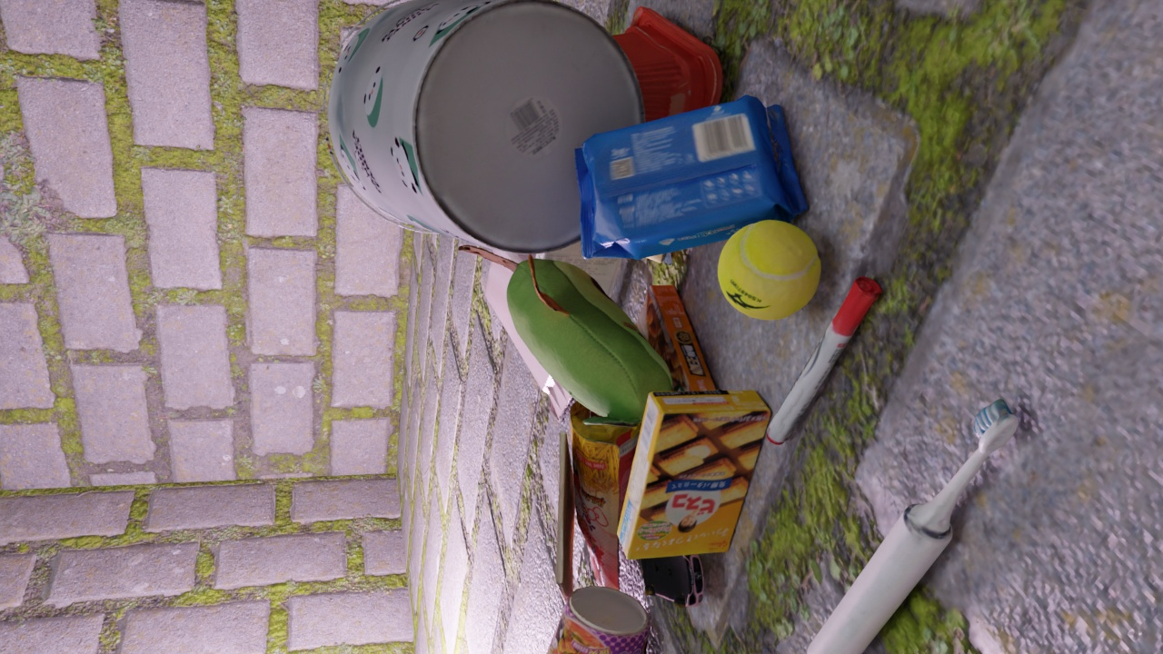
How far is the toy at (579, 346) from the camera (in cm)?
73.5
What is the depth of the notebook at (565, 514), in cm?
87.5
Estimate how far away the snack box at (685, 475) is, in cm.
63.1
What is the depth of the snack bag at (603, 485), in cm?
88.9
